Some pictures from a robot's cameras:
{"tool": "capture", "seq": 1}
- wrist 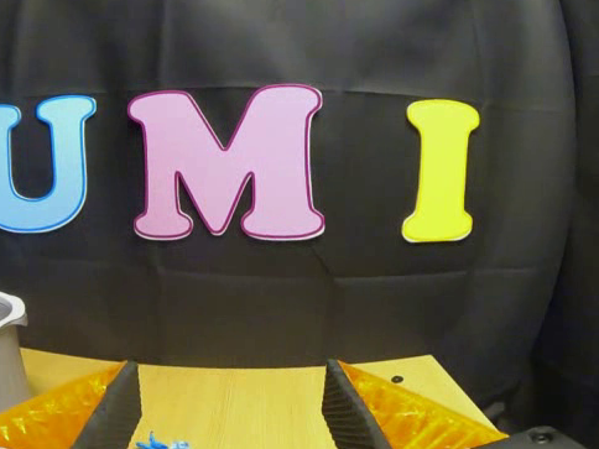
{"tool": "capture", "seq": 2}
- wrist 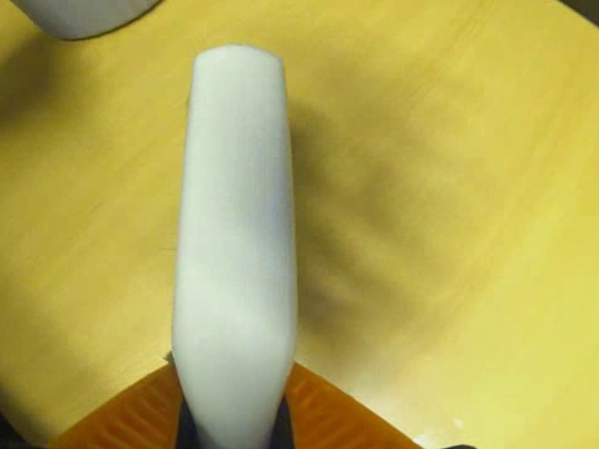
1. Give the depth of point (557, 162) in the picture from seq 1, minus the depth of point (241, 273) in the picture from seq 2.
0.630 metres
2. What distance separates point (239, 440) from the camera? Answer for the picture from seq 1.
0.495 metres
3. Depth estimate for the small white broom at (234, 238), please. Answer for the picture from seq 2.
0.098 metres
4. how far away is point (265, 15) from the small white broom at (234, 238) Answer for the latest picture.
0.256 metres
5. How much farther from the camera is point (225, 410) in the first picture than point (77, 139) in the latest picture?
0.326 metres
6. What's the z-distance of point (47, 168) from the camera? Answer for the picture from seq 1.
0.600 metres
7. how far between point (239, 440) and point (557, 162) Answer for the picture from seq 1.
0.848 metres
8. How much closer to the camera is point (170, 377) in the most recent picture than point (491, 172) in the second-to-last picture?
0.592 metres
